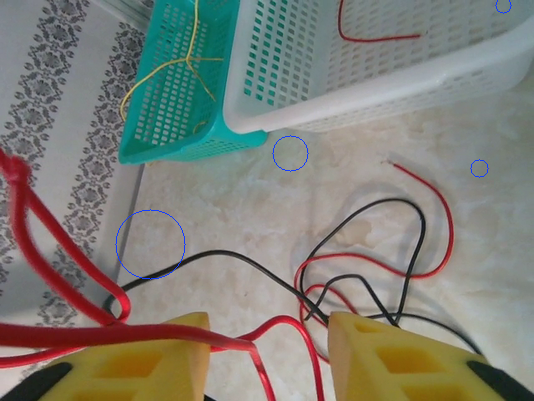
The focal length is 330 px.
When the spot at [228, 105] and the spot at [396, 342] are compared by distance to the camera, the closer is the spot at [396, 342].
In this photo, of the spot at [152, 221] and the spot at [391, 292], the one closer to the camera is the spot at [391, 292].
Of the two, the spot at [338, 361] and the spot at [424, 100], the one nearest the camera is the spot at [338, 361].
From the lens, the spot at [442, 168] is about 0.267 m away.
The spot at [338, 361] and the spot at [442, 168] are 0.233 m apart.
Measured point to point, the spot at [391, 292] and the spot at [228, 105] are 0.225 m apart.
